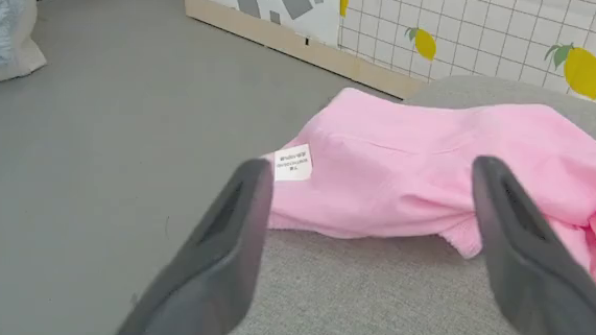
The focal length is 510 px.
camera depth of the surface at [147, 233] (centimeters): 80.4
nearer of the surface at [119, 140] and the surface at [352, 267]: surface at [352, 267]
the surface at [161, 206] depth value (centimeters): 85.1
Euclidean the surface at [534, 9]–the surface at [161, 206] (centimeters): 72.4
d(the surface at [119, 140], the surface at [585, 14]) (centimeters): 86.1
distant one of the surface at [89, 67], the surface at [534, 9]: surface at [89, 67]
the surface at [585, 14] camera depth (centimeters): 82.3
est. distance the surface at [147, 233] to the surface at [89, 67] (centimeters): 58.9
